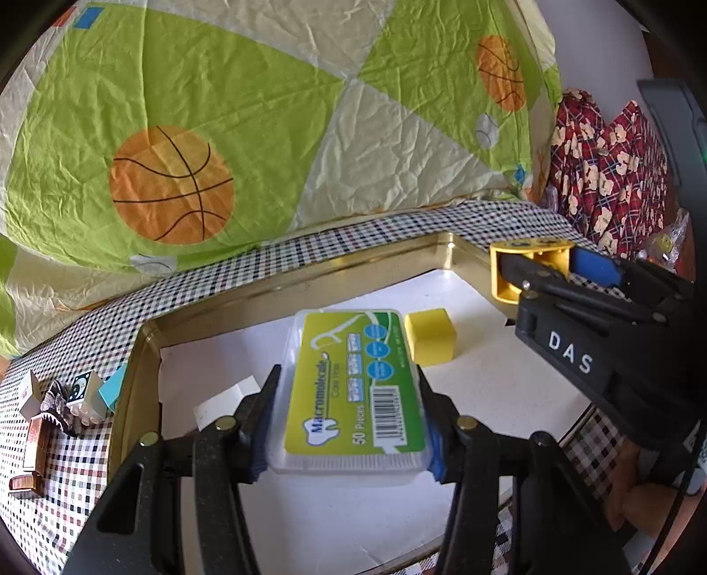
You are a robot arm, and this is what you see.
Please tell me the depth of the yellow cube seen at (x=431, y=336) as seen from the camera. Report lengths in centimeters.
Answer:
16.0cm
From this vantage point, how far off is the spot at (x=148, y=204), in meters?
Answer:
0.241m
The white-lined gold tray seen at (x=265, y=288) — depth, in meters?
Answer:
0.206m
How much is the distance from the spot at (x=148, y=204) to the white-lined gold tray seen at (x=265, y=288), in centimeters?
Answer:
20.3cm
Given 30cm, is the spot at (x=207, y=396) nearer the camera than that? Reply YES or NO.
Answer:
YES
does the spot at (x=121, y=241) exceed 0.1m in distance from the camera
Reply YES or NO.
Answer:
YES
